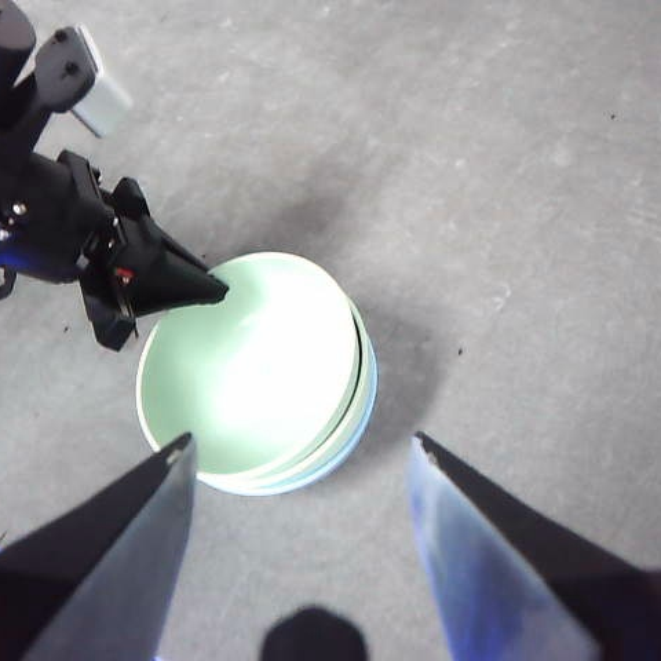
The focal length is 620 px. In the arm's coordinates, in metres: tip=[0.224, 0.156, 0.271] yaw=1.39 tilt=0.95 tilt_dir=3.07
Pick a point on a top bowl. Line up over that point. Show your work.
Top bowl: pixel (252, 372)
Going straight down, the gripper lands at: (368, 623)
Offset right in the image ≈ -0.064 m
Offset up in the image ≈ 0.140 m
Image right, in the arm's axes = (cos(yaw), sin(yaw)) = (cos(1.39), sin(1.39)) = (0.180, 0.984)
Image up, in the arm's axes = (-sin(yaw), cos(yaw)) = (-0.984, 0.180)
Move = offset right × image right + offset up × image up = -0.064 × (0.180, 0.984) + 0.140 × (-0.984, 0.180) = (-0.149, -0.038) m
Target = tip + move = (0.224, 0.156) + (-0.149, -0.038) = (0.075, 0.118) m
Distance to move = √((-0.149)² + (-0.038)²) = 0.154 m
Lined up before moving (within 0.02 m)? 0.154 ≥ 0.02, so no
